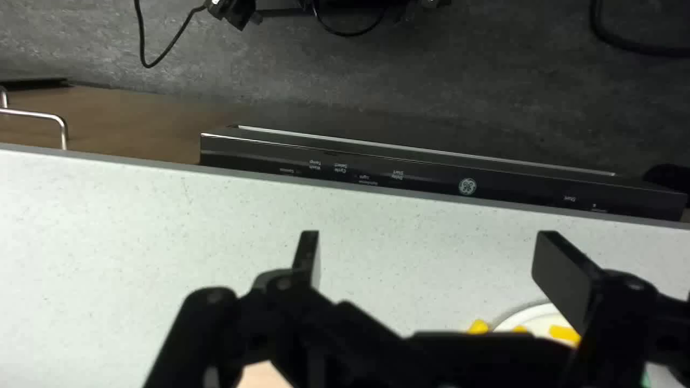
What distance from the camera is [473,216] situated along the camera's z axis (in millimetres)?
420

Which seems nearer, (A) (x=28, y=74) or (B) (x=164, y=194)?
(B) (x=164, y=194)

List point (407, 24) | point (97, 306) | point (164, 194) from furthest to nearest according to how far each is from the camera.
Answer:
point (407, 24) > point (97, 306) > point (164, 194)

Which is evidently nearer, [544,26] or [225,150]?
[225,150]

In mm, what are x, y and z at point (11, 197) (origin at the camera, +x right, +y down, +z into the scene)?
(-340, 3, 406)

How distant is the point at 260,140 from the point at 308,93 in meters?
0.811

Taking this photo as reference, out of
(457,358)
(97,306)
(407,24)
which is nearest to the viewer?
(457,358)

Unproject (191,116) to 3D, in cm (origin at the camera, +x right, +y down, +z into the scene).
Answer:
(-31.5, -16.0, 81.7)

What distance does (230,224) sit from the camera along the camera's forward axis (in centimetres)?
41.8

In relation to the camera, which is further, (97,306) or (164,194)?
(97,306)

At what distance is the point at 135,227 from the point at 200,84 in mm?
927

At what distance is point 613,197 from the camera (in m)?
0.479

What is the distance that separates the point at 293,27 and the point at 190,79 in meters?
0.357

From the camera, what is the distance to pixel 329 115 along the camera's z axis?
3.507 ft

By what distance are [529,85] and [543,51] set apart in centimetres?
10.4

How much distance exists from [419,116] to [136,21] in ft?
2.943

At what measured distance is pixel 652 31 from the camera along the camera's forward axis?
118.8 centimetres

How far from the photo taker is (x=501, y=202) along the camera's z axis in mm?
435

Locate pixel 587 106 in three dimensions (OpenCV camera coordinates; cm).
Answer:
(76.2, -27.6, 124.7)

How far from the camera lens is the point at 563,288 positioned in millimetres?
137

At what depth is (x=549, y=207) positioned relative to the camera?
0.434 meters

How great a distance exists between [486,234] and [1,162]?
49.9 cm

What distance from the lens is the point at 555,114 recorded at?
49.33 inches
